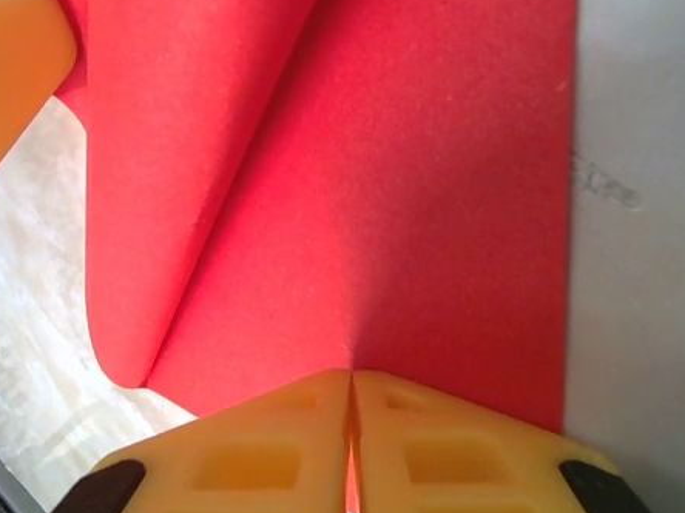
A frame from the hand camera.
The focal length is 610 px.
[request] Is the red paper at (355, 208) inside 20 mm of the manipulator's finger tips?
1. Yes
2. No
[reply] 2
